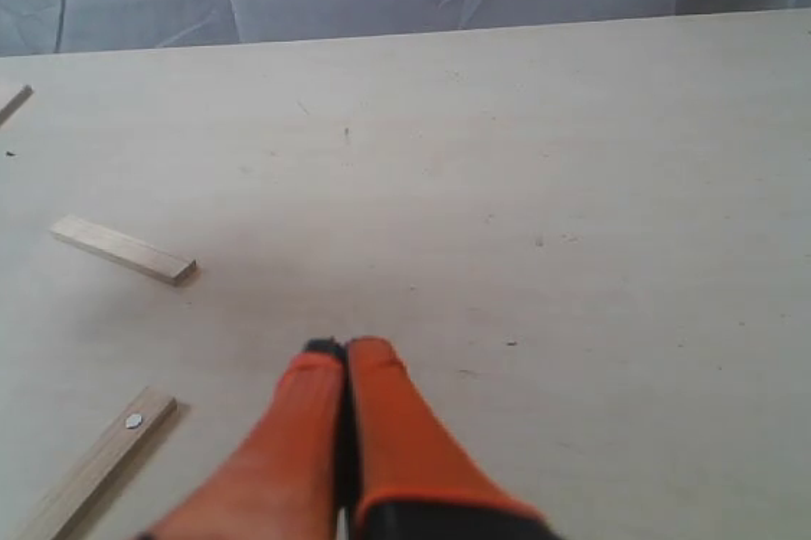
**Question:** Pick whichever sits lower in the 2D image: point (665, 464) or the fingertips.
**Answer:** point (665, 464)

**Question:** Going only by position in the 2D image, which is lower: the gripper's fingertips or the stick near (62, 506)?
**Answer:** the stick near (62, 506)

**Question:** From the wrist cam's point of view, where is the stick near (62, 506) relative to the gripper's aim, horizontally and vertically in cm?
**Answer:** 11.9 left and 15.4 down

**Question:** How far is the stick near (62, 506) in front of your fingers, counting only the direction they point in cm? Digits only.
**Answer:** 13.8

